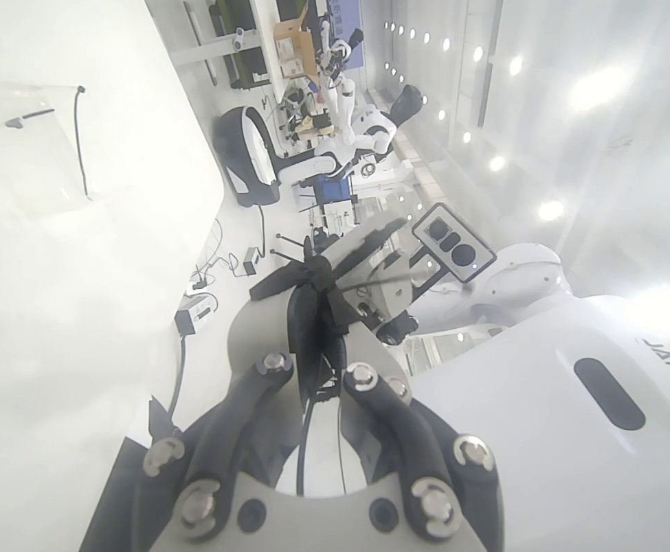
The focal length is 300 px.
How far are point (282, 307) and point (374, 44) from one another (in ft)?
23.59

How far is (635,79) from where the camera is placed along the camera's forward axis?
10.971ft

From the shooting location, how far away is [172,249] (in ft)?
1.48

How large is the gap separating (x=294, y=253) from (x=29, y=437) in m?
3.72

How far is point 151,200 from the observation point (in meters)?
0.43

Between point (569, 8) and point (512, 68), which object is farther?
point (512, 68)

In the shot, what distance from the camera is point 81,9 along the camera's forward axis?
14.34 inches

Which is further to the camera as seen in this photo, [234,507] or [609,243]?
[609,243]

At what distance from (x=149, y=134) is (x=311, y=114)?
14.446 feet

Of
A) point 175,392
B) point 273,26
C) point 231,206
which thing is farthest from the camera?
point 231,206

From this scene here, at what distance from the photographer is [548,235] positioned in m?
4.50

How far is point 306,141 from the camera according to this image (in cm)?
425.6

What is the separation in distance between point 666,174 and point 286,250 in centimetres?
394.6

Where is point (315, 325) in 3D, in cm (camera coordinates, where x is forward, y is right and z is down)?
(12.2, -0.8, 2.1)

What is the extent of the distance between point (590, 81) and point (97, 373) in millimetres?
5147

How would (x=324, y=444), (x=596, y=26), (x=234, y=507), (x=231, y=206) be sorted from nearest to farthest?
(x=234, y=507) < (x=324, y=444) < (x=231, y=206) < (x=596, y=26)

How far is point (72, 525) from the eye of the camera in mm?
234

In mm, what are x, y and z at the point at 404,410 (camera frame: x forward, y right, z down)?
(77, 18, 35)

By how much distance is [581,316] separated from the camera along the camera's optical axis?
34.1cm

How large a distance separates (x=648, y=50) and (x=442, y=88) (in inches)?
121.89

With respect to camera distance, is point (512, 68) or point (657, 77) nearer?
point (657, 77)

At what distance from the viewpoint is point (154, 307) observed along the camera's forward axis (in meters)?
0.39

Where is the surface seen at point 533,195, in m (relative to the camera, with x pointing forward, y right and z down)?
(4.633, 2.858, -1.131)
